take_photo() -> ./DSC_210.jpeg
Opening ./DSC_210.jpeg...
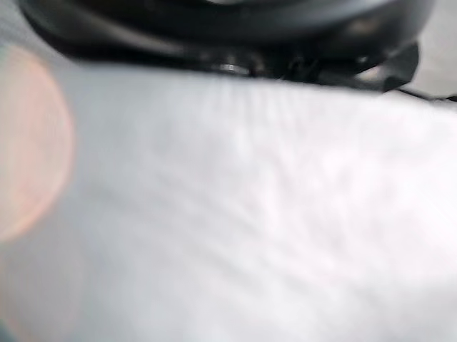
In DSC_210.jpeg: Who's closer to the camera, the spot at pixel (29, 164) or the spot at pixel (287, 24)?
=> the spot at pixel (287, 24)
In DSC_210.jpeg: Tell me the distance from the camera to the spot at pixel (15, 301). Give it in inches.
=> 5in
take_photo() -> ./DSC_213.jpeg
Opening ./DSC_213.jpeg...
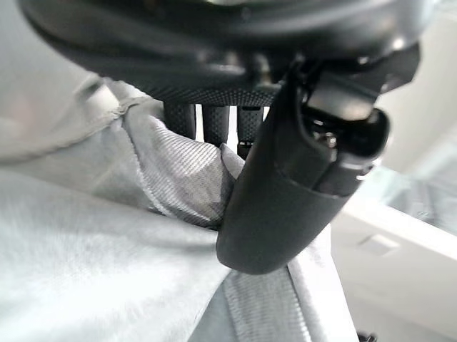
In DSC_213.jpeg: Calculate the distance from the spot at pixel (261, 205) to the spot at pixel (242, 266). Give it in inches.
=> 1in
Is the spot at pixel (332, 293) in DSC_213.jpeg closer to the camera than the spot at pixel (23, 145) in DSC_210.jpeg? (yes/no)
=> yes
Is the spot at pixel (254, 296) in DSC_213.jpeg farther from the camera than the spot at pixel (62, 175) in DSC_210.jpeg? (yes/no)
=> no
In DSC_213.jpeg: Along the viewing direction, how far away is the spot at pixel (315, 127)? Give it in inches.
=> 2in
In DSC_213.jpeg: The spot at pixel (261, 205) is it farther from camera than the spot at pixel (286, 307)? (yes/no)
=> no
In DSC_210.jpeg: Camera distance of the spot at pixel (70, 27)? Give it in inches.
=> 5in
